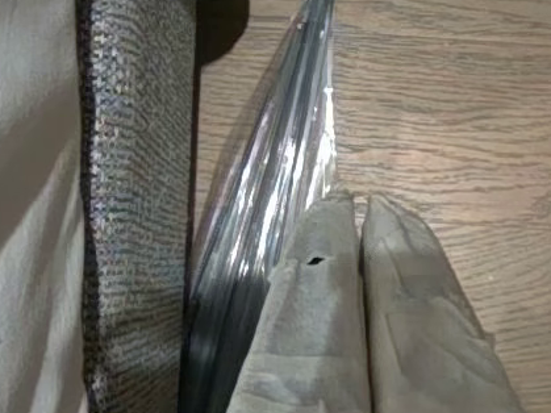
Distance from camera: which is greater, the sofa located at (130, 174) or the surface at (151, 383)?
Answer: The surface at (151, 383) sits farther back.
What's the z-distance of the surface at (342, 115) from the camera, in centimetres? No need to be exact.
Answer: It's 63 centimetres away.
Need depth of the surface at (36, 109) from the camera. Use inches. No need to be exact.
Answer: It's about 9 inches away.
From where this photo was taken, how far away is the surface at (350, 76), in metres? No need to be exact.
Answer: It's roughly 0.63 metres from the lens.
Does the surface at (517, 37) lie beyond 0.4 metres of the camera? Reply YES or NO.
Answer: YES
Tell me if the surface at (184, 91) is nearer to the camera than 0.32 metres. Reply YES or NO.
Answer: NO
